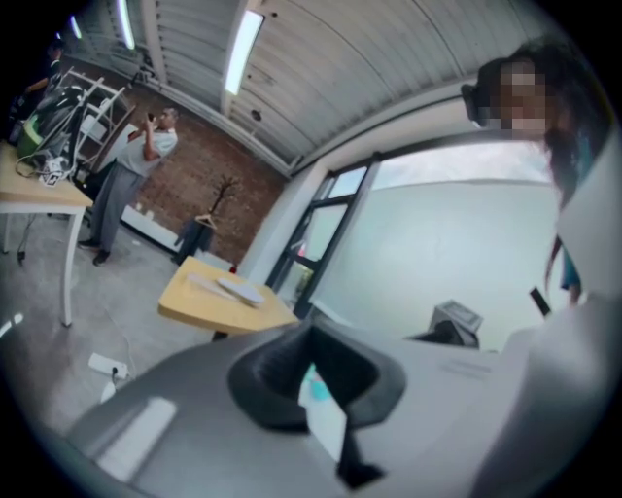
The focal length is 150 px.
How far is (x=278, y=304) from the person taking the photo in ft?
2.809

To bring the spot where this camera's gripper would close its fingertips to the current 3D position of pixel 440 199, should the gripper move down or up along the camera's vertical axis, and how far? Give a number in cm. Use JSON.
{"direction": "up", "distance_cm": 44.3}

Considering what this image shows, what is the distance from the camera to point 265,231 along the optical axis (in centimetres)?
247.7

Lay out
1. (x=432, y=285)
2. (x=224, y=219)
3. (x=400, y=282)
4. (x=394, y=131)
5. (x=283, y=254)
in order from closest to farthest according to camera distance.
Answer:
(x=432, y=285) → (x=400, y=282) → (x=394, y=131) → (x=283, y=254) → (x=224, y=219)

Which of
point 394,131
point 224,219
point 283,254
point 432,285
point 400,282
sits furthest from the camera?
point 224,219

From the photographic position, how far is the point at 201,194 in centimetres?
230.9

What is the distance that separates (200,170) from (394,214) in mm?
3283

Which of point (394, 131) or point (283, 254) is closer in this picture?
point (394, 131)

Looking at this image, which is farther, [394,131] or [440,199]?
[394,131]

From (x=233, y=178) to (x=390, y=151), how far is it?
2784 mm

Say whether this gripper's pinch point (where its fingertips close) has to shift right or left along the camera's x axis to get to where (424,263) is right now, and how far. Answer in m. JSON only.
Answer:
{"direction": "right", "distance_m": 0.745}

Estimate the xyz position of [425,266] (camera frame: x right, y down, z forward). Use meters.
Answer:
(0.751, 0.105, 0.834)

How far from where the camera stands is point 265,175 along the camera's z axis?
2.909 m

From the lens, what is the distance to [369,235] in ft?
4.240

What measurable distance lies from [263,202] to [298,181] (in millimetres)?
951

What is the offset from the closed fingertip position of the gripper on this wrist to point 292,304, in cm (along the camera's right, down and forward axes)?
(-28.6, 69.0, 180.1)

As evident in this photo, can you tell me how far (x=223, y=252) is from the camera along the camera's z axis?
2695 millimetres

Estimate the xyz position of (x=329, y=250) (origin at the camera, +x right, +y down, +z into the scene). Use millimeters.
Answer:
(165, 1, 1373)

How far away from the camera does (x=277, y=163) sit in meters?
2.696

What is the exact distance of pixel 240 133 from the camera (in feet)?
7.153

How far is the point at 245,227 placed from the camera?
286.7 centimetres

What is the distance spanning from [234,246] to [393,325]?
116.66 inches

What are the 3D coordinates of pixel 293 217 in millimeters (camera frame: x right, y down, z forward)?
(-281, -501, 2181)

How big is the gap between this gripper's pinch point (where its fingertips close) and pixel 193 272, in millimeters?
778

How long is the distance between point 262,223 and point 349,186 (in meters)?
1.970

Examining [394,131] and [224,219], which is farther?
[224,219]

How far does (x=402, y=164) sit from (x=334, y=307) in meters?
1.637
